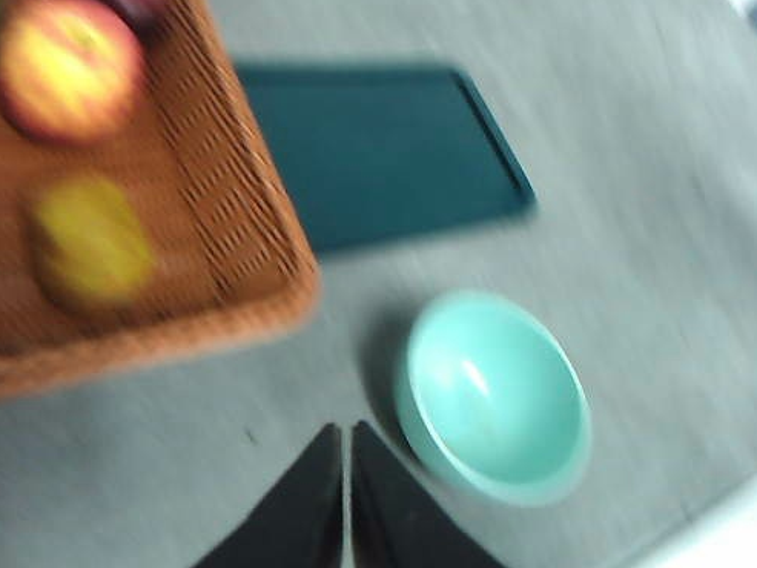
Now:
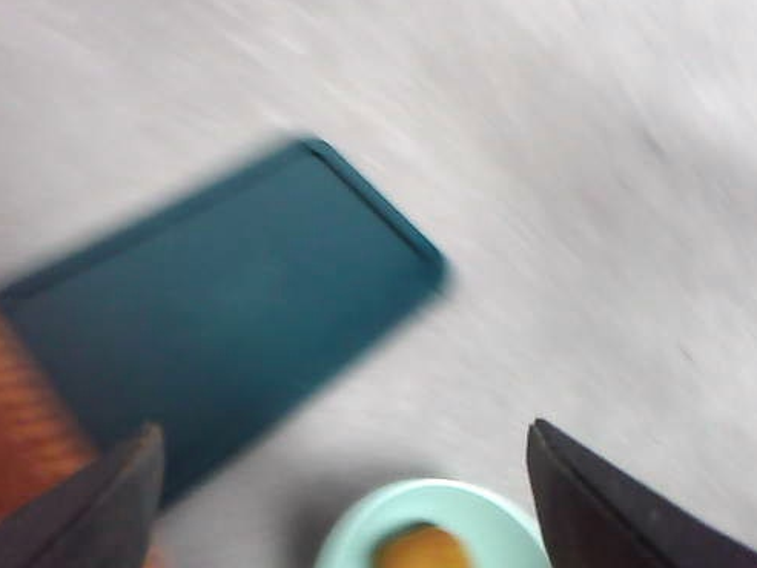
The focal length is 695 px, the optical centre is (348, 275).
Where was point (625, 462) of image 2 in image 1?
[621, 381]
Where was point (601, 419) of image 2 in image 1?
[612, 347]
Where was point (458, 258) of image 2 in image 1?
[540, 200]
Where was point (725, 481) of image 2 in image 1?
[687, 424]
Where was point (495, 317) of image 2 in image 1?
[556, 249]
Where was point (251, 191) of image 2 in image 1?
[406, 87]
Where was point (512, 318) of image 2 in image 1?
[568, 255]
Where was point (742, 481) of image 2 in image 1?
[698, 430]
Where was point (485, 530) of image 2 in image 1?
[522, 365]
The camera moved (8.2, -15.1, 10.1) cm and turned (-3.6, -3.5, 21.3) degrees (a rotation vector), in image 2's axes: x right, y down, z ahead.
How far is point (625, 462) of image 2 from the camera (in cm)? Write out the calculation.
In image 1: (621, 381)
Lens distortion: small
Corrected for the turn = (621, 381) rotated by (3.6, 3.5, -21.3) degrees = (682, 223)
Disparity in y = 223 - 462 = -239 px
Pixels from centre = 223 - 275 = -52 px
Depth = (focal length · move down - pixels from centre · move ahead) / disparity = (695 · (-15.1) - (-52) · 10.1) / (-239) = (-10494.5 - (-525.2)) / (-239) = -9969.3 / (-239) = 41.7 cm
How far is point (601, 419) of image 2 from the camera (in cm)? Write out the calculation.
In image 1: (612, 347)
Lens distortion: small
Corrected for the turn = (612, 347) rotated by (3.6, 3.5, -21.3) degrees = (661, 194)
Disparity in y = 194 - 419 = -225 px
Pixels from centre = 194 - 275 = -81 px
Depth = (focal length · move down - pixels from centre · move ahead) / disparity = (695 · (-15.1) - (-81) · 10.1) / (-225) = (-10494.5 - (-818.1)) / (-225) = -9676.4 / (-225) = 43.0 cm
